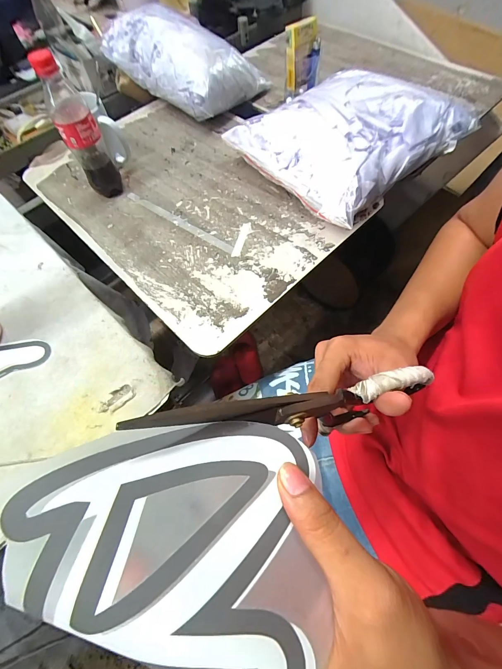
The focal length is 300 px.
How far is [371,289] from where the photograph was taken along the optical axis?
4.009ft

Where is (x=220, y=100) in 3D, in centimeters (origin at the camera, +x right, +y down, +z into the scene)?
(-6.1, -46.2, 59.9)

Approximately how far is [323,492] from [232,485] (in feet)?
1.123

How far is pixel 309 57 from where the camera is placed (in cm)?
58.1

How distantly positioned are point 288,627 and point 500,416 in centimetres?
22.2

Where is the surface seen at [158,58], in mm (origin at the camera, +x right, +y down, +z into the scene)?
(-175, -522, 576)

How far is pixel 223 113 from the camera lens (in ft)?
2.091

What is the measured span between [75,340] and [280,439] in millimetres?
354

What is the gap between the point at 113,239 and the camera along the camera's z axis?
0.495 meters

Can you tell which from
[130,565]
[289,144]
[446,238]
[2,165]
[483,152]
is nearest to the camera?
[130,565]

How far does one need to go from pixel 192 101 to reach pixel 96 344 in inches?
19.33

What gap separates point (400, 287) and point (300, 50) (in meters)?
0.898

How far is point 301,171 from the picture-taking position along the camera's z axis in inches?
18.66

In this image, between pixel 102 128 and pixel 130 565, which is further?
pixel 102 128

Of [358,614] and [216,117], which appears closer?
[358,614]

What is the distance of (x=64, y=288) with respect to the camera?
0.454 metres

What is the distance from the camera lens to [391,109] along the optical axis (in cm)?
48.9

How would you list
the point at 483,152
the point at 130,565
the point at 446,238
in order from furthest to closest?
the point at 483,152 > the point at 446,238 > the point at 130,565

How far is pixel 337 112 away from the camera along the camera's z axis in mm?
483

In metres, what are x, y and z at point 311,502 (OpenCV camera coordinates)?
(0.029, 0.081, 0.147)

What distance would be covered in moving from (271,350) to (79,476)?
1.117m

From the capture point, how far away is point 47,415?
36.6 centimetres

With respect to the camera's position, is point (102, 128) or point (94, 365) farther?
point (102, 128)
